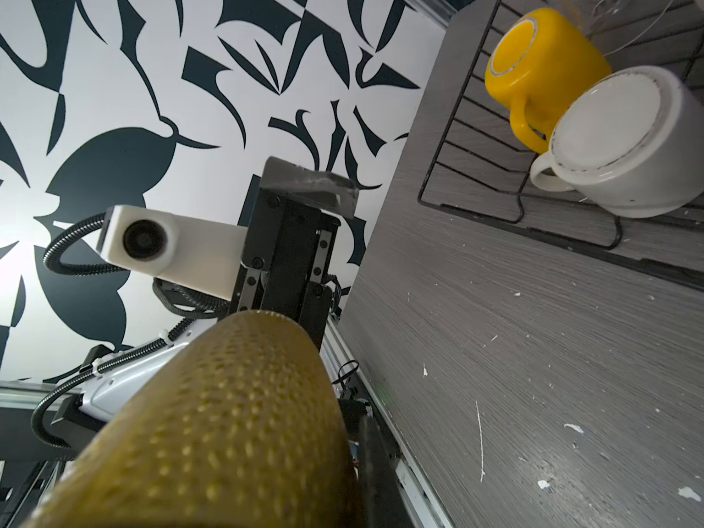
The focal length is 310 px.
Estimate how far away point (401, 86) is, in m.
0.708
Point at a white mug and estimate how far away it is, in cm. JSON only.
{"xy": [636, 143], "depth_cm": 20.0}
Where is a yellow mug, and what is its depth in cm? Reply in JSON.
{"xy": [547, 64], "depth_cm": 27.5}
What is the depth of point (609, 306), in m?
0.282
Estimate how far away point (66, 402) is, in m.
0.345
